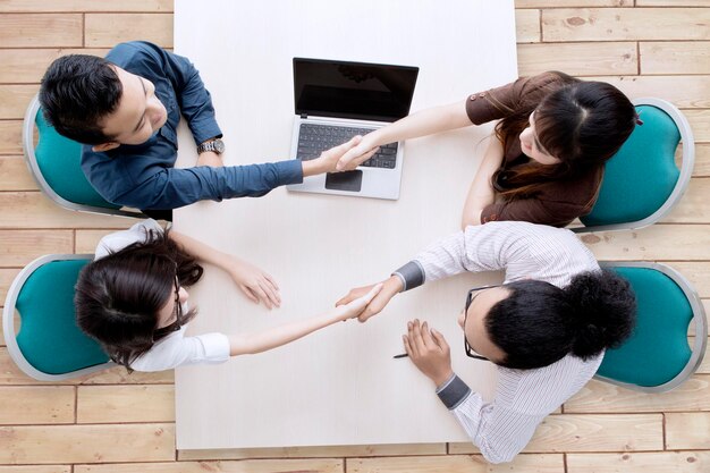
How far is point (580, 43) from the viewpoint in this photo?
205 cm

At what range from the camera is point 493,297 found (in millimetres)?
1167

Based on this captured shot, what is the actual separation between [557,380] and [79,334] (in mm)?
1174

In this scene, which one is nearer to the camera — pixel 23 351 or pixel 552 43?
pixel 23 351

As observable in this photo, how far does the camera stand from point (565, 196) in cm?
128

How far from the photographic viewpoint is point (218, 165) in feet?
4.42

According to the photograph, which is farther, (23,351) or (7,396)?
(7,396)

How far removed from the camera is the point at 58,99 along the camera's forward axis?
1069 mm

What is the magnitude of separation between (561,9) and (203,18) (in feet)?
4.50

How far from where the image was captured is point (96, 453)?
6.30 feet

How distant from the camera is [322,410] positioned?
1330 mm

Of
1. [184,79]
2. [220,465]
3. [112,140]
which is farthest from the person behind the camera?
[220,465]

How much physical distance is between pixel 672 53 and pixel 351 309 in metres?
1.67

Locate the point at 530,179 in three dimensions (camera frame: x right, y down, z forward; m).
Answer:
(0.43, -0.14, 1.33)

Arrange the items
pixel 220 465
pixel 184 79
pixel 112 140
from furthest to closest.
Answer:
1. pixel 220 465
2. pixel 184 79
3. pixel 112 140

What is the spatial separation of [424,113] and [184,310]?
2.50ft

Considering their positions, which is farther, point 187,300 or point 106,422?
point 106,422

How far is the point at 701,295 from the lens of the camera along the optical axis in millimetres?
1993

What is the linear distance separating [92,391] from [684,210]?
2.23 metres

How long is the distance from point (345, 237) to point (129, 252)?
0.50 m

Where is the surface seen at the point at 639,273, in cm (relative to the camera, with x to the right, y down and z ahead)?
(72, 9, 138)

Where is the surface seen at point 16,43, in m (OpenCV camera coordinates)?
(-1.24, -0.71, 2.00)

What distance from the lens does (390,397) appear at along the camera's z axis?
134 cm
